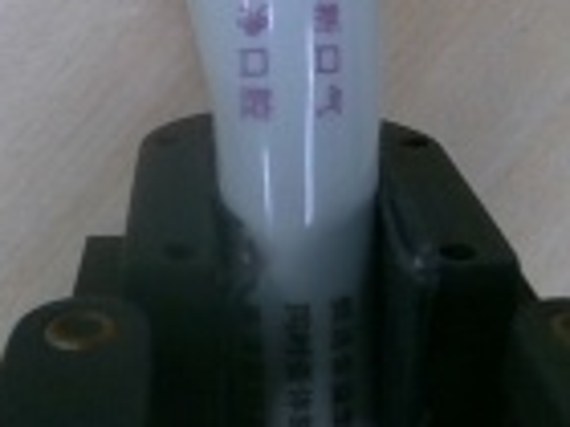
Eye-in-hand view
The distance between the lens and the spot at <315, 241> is 3.3 inches.
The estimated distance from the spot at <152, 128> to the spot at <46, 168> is 0.6 inches.
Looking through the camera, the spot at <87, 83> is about 4.8 inches away.
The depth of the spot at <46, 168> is 4.8 inches.
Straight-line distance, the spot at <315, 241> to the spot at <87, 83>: 2.1 inches.
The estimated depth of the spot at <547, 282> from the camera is 5.4 inches.
